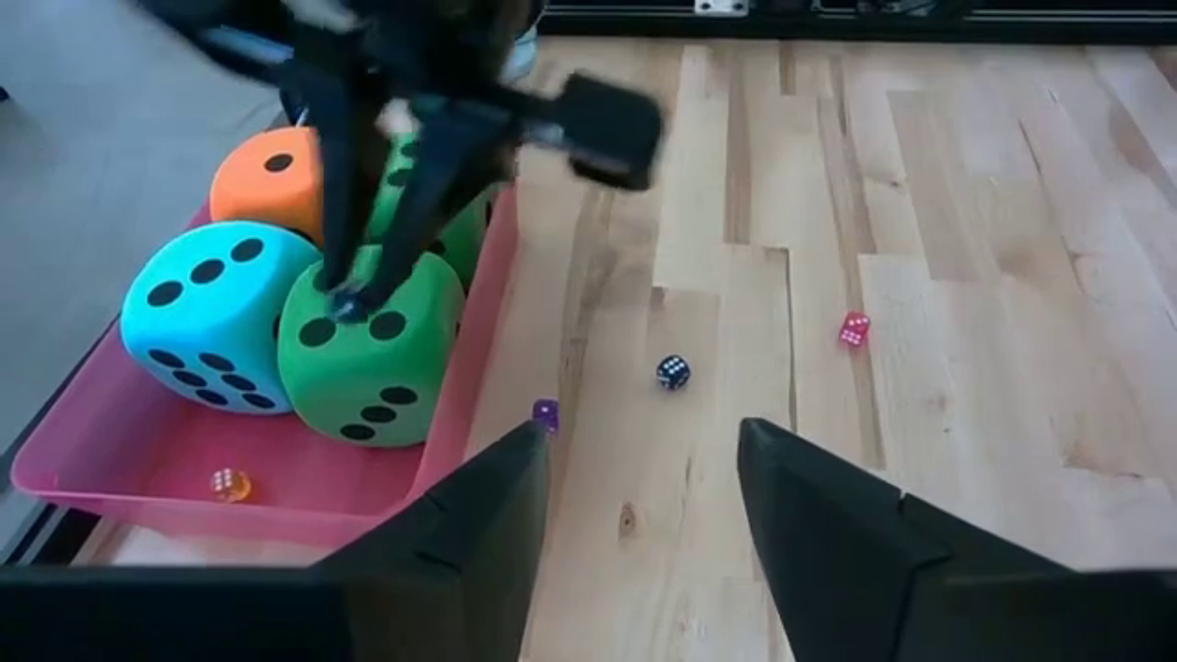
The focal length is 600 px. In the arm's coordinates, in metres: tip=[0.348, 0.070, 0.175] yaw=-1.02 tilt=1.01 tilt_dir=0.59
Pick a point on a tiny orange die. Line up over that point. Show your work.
Tiny orange die: at (228, 482)
Spot straight below the gripper: (649, 645)
Offset right in the picture: about -0.211 m
Offset up in the picture: about 0.075 m
Picture right, in the arm's axes = (cos(yaw), sin(yaw)) = (cos(-1.02), sin(-1.02)) = (0.523, -0.852)
Picture up, in the arm's axes = (-sin(yaw), cos(yaw)) = (0.852, 0.523)
Move = offset right * picture right + offset up * picture up = -0.211 * (0.523, -0.852) + 0.075 * (0.852, 0.523) = (-0.046, 0.219) m
New position = tip + move = (0.348, 0.070) + (-0.046, 0.219) = (0.302, 0.289) m
Length of the move = sqrt((-0.046)^2 + 0.219^2) = 0.224 m
Lined up before moving (within 0.02 m)? 0.224 >= 0.02, so no
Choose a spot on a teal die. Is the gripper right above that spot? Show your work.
Teal die: at (199, 315)
Spot straight below the gripper: (649, 645)
Offset right in the picture: about -0.207 m
Offset up in the picture: about 0.131 m
Picture right, in the arm's axes = (cos(yaw), sin(yaw)) = (cos(-1.02), sin(-1.02)) = (0.523, -0.852)
Picture up, in the arm's axes = (-sin(yaw), cos(yaw)) = (0.852, 0.523)
Move = offset right * picture right + offset up * picture up = -0.207 * (0.523, -0.852) + 0.131 * (0.852, 0.523) = (0.003, 0.245) m
New position = tip + move = (0.348, 0.070) + (0.003, 0.245) = (0.351, 0.315) m
Length of the move = sqrt(0.003^2 + 0.245^2) = 0.245 m
Lined up (within 0.02 m)? 0.245 >= 0.02, so no
